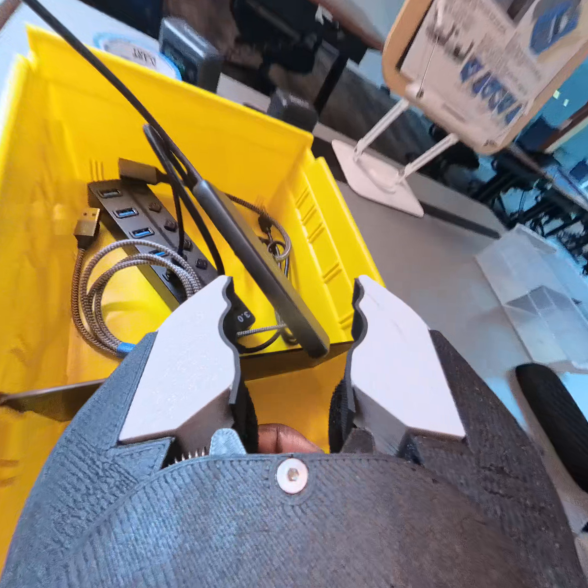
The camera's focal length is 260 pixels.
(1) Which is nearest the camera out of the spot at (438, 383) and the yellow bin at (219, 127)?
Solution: the spot at (438, 383)
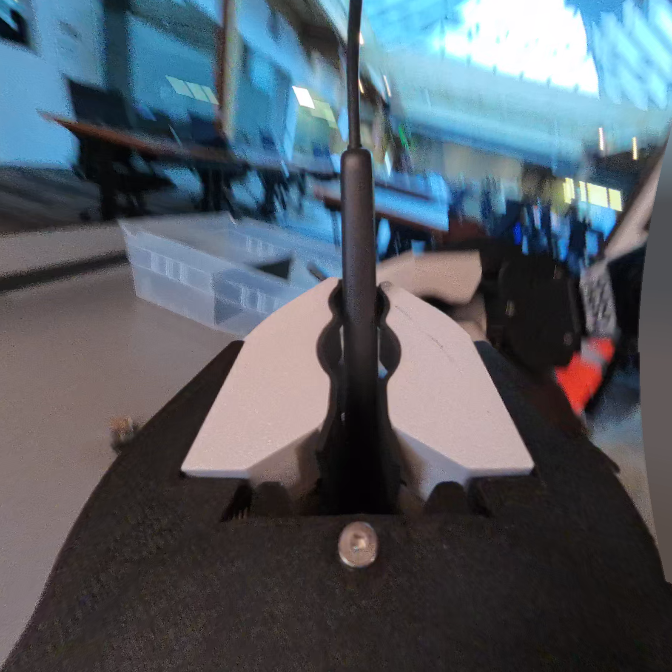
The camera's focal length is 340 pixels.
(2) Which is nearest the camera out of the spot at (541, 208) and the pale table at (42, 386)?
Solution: the pale table at (42, 386)
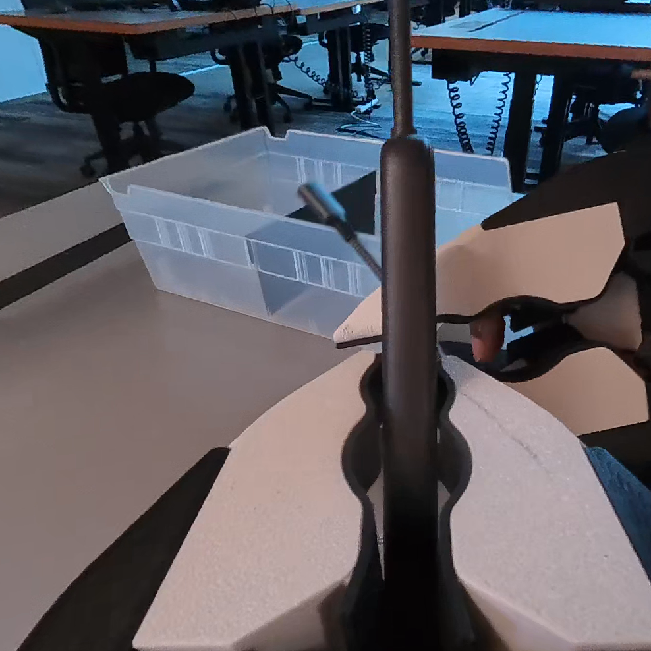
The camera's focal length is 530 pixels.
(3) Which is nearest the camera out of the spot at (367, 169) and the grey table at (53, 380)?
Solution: the grey table at (53, 380)
